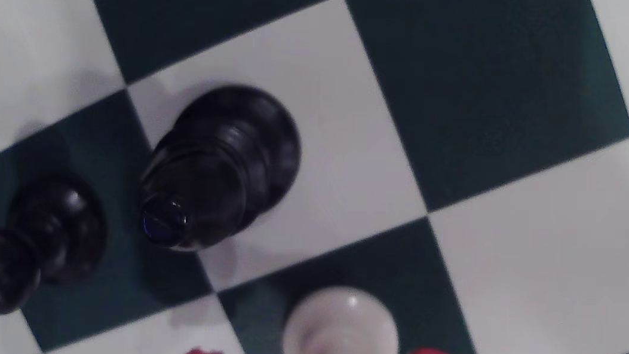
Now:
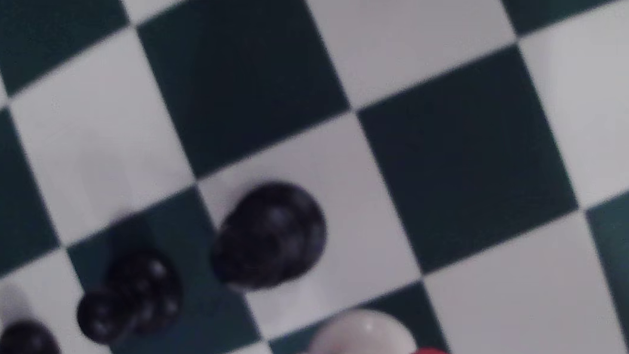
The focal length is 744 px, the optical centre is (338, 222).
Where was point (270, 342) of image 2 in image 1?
[222, 296]
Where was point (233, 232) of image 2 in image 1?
[173, 164]
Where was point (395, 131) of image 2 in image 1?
[396, 26]
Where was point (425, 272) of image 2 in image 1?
[431, 209]
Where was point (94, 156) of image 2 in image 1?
out of view
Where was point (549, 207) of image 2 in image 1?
[594, 132]
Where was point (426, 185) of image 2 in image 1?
[437, 93]
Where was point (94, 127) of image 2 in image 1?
out of view
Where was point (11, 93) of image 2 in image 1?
out of view
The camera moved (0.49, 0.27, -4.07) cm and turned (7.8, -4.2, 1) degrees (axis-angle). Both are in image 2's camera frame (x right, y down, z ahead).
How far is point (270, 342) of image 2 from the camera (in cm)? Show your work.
Match in image 1: (222, 296)
Lens distortion: small
Without the rotation = (222, 296) rotated by (-7.8, 4.2, -1) degrees = (278, 401)
Disparity in y = 401 - 342 = 59 px
Pixels from centre = 401 - 222 = 179 px
Depth = (focal length × move down - pixels from centre × move ahead) / disparity = (744 × 0.27 - 179 × (-4.07)) / 59 = (200.88 - (-728.53)) / 59 = 929.41 / 59 = 15.8 cm
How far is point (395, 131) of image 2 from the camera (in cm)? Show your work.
Match in image 1: (396, 26)
Lens distortion: too large to triangulate
Depth by eye ≈ 15.0 cm
